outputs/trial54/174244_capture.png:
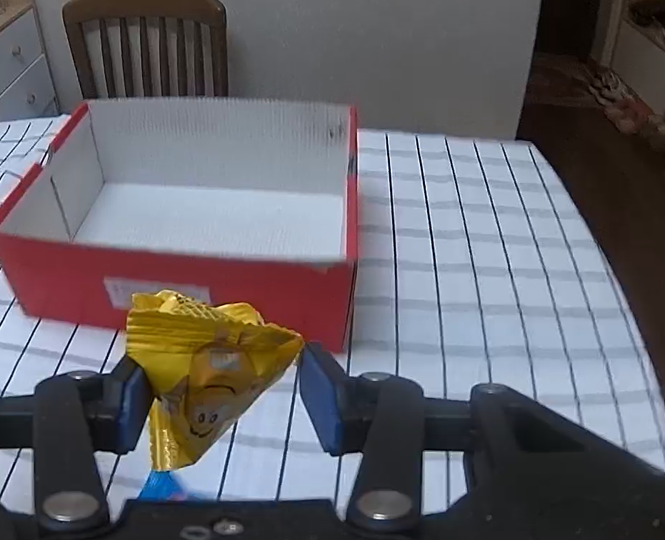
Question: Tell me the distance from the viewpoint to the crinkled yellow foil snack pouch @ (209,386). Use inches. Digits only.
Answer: 5.1

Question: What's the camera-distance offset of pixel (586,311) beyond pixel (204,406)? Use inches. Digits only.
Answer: 12.5

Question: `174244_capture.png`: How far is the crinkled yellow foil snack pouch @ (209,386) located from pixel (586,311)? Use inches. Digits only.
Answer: 16.3

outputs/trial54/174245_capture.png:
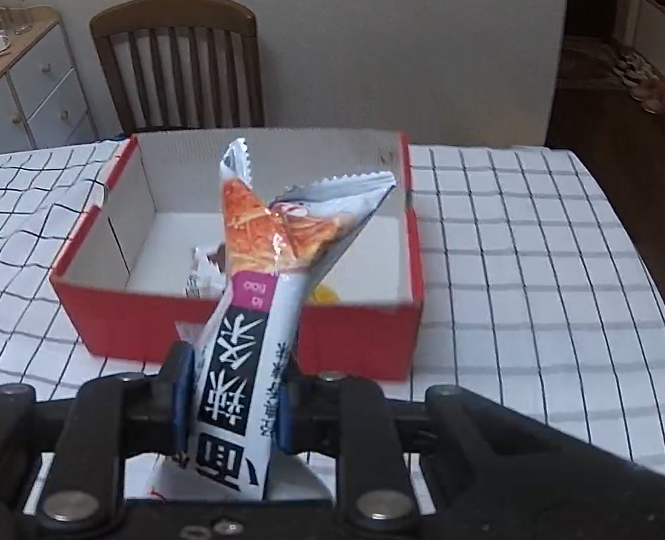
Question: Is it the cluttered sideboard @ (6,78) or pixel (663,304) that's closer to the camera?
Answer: pixel (663,304)

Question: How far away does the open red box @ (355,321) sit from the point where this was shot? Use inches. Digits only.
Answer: 13.9

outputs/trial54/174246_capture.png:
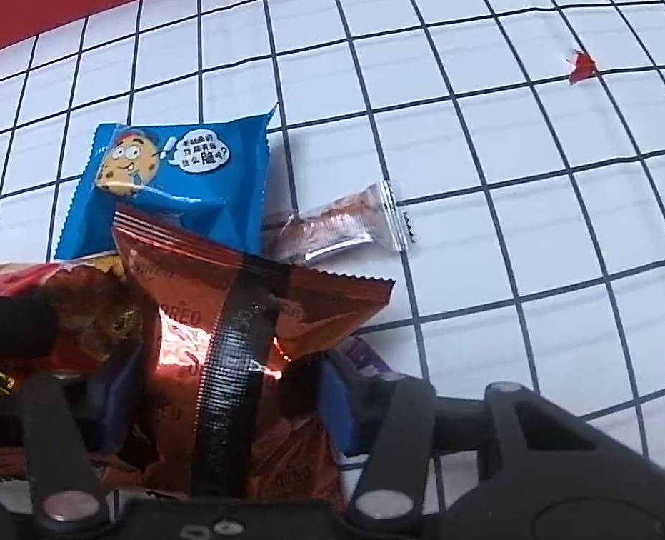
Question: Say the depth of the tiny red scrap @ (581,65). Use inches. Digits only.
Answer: 8.4

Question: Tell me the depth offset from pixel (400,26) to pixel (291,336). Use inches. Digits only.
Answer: -4.5

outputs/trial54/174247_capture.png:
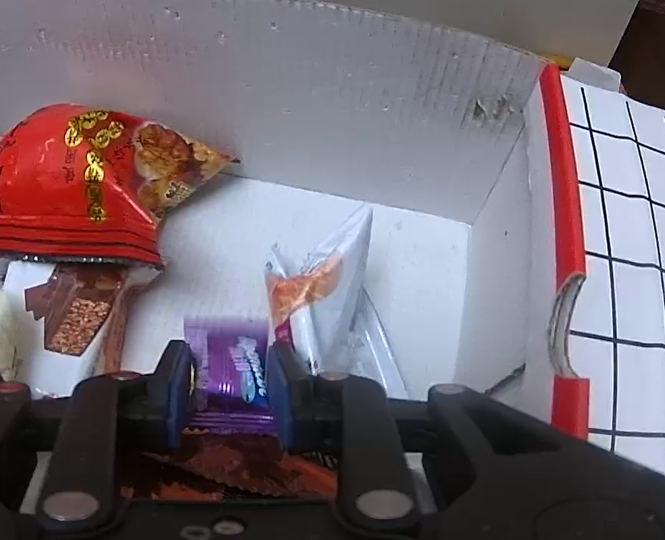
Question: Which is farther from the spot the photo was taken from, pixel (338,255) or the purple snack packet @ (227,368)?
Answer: pixel (338,255)

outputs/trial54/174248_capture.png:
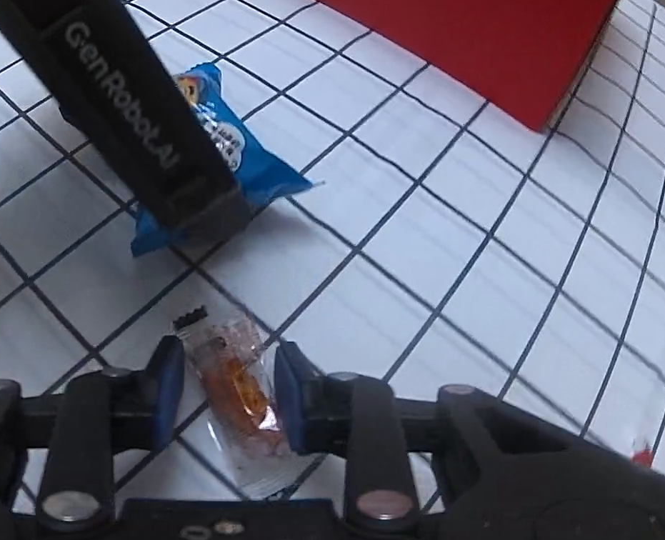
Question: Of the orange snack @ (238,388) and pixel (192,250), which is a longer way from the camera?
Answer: pixel (192,250)

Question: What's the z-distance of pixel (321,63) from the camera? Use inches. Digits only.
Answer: 9.6

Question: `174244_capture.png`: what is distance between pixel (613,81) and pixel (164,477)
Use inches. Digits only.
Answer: 112.3

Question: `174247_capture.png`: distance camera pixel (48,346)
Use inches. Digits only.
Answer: 6.9

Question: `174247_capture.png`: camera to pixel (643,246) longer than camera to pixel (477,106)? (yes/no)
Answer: Yes

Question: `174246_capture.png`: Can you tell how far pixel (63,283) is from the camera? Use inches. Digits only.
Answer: 5.1

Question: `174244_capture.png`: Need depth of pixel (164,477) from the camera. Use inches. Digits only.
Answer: 11.7

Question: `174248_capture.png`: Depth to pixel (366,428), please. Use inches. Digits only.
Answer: 3.2

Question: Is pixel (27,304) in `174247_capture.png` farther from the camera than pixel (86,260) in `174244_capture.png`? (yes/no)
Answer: No

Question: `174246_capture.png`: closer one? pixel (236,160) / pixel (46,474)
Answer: pixel (46,474)

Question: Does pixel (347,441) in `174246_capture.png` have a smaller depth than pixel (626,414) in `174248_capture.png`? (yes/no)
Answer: Yes

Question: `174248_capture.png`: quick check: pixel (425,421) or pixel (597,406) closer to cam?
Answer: pixel (425,421)

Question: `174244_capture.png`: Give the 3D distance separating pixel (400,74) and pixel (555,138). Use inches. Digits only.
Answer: 46.4

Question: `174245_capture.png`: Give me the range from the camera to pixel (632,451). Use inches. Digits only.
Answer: 14.2

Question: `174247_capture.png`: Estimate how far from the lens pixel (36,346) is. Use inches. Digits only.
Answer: 6.9

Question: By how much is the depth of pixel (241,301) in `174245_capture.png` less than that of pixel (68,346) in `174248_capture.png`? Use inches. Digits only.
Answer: 1.5

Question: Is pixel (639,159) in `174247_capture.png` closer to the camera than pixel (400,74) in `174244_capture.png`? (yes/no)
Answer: Yes

